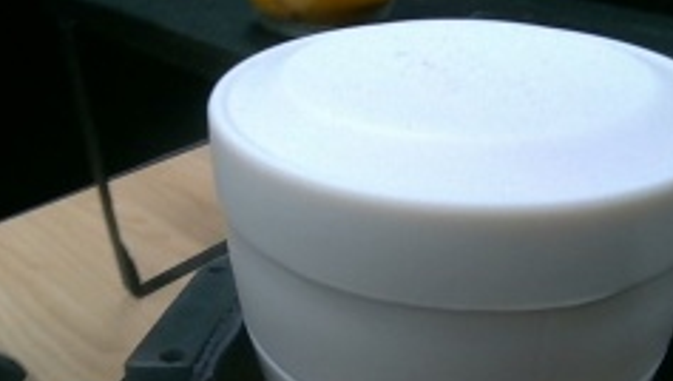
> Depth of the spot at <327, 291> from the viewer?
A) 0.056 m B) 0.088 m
A) 0.056 m
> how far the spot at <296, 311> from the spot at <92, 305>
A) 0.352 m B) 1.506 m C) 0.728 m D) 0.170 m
A) 0.352 m
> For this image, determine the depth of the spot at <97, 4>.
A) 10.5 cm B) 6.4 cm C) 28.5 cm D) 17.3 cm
C) 28.5 cm
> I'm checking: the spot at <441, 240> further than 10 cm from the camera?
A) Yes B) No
B) No
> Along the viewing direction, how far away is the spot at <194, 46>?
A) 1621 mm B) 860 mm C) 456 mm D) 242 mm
D) 242 mm
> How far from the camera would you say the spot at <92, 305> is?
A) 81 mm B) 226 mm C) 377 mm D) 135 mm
C) 377 mm
